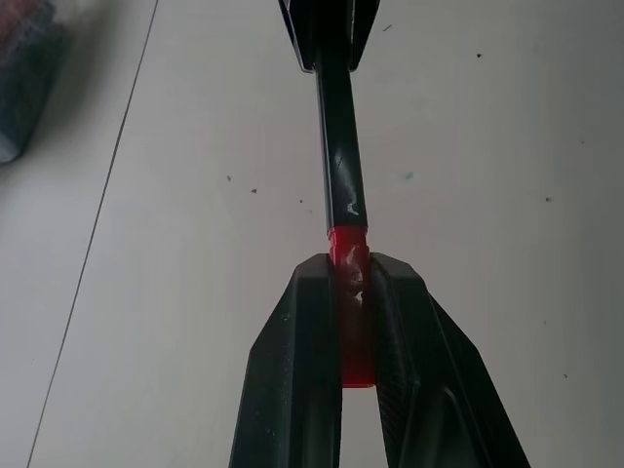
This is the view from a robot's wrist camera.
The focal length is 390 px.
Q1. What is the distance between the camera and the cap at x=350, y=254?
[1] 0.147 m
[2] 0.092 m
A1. [2] 0.092 m

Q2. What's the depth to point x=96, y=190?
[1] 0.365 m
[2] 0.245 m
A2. [2] 0.245 m

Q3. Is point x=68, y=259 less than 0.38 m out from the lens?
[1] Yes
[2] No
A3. [1] Yes

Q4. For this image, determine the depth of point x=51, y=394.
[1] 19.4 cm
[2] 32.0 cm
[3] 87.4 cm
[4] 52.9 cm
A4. [1] 19.4 cm

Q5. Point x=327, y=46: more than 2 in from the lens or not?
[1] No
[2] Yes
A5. [2] Yes

